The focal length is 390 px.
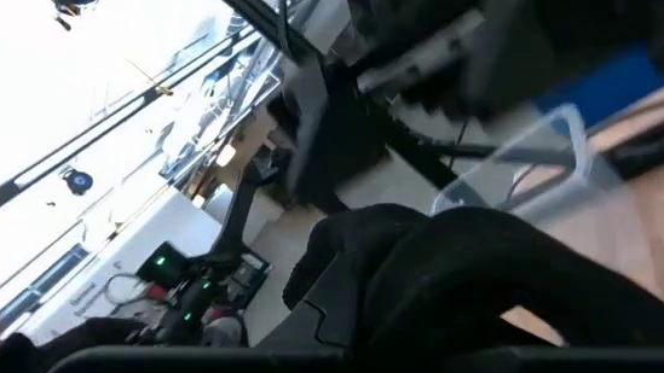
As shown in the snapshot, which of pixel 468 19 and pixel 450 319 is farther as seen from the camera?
pixel 468 19

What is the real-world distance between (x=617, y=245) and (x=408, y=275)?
50.9 centimetres

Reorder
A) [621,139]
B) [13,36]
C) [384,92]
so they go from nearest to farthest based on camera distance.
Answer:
1. [384,92]
2. [621,139]
3. [13,36]

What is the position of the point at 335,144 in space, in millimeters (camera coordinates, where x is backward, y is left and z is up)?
(-188, -1, 20)

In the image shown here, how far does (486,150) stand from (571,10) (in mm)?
531

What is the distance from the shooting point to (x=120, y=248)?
4.692 m

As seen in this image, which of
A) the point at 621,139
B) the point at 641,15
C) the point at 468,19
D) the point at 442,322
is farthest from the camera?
the point at 621,139

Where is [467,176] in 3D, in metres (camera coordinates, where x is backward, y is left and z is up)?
(-0.669, -0.227, 0.016)

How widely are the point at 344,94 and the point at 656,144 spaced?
0.573 metres

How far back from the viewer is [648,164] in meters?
0.554

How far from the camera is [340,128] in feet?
0.607

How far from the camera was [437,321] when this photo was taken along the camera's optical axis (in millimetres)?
66

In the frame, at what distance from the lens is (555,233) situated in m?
0.481

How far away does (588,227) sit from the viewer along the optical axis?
0.466 meters

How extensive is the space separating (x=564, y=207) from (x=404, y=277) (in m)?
0.440

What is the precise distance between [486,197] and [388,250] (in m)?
0.630

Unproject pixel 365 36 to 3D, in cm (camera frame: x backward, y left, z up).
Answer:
(-18.7, -1.6, 7.0)

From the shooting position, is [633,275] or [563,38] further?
[633,275]

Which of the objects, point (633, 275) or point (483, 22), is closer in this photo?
point (483, 22)

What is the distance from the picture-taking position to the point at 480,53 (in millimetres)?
160

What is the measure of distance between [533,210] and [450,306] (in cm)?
43.6

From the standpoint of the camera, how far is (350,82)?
18.4cm

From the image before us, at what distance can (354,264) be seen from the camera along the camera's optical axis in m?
0.094
